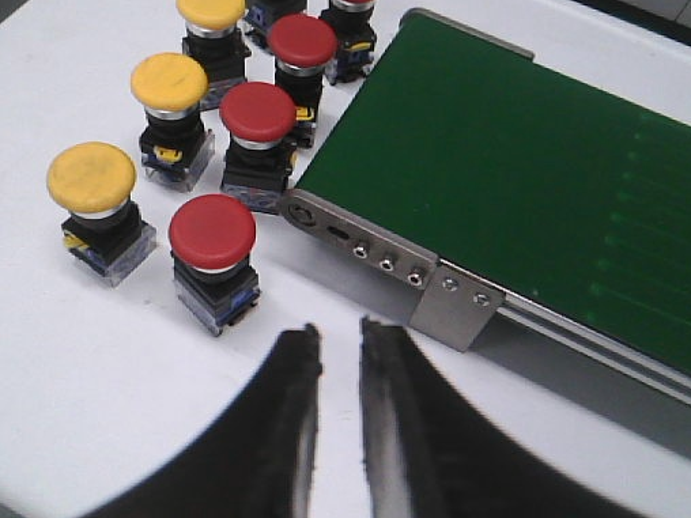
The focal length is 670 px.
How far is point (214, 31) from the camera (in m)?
0.375
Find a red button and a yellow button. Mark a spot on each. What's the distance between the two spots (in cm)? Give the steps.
Red button: pixel (211, 230), depth ≈ 29.6 cm
Yellow button: pixel (90, 178), depth ≈ 30.1 cm
Gap across the image ≈ 6.0 cm
Depth gap = 30.1 - 29.6 = 0.5 cm
Total distance = √(gap across the image² + depth gap²) = √(6.0² + 0.5²) = 6.0 cm
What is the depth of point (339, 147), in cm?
33.6
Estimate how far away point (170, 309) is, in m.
0.354
